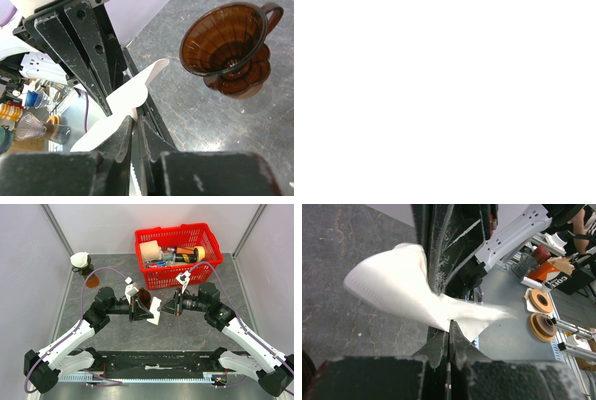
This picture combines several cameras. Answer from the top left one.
The TCP must translate sideways to align with the filter seen at <128, 96>, by 0.2 in left.
Looking down the gripper's axis, the fingertips are behind the filter seen at <128, 96> by 0.5 in.
